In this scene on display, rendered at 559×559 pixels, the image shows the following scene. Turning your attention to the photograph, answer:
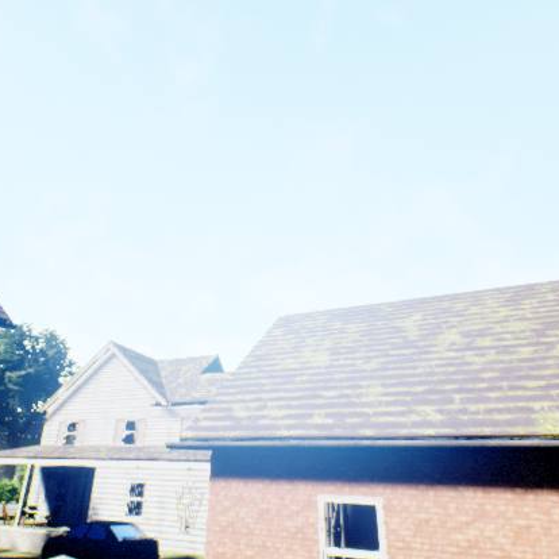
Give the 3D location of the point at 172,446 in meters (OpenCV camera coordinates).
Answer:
(-2.09, 3.22, 8.12)

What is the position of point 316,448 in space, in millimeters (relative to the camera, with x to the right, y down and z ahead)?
(581, 2825, 7241)

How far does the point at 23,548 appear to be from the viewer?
60.1 ft

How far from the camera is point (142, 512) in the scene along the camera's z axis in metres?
19.0

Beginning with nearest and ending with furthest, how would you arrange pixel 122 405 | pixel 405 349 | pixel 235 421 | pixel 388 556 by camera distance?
pixel 388 556, pixel 235 421, pixel 405 349, pixel 122 405

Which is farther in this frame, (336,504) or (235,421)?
(336,504)

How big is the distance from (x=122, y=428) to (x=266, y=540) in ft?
73.5

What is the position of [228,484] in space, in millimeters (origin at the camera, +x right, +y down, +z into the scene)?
(-961, 3777, 7873)

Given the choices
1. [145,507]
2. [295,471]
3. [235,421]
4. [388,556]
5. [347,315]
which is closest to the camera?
[388,556]

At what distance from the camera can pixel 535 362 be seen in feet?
27.4

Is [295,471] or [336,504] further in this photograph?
[336,504]

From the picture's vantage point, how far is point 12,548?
18500mm

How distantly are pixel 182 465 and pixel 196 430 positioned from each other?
39.6ft

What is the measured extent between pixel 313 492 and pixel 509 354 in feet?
15.3

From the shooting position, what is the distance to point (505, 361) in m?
8.61

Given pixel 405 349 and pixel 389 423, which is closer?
pixel 389 423

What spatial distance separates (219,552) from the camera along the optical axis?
7.44 m

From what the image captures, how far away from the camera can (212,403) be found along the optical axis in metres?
9.44

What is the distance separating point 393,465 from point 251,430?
2.51 meters

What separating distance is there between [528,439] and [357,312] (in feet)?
23.3

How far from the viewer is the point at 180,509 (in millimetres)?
18196

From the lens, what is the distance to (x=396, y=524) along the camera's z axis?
6752 millimetres

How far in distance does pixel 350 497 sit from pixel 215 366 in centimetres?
2654
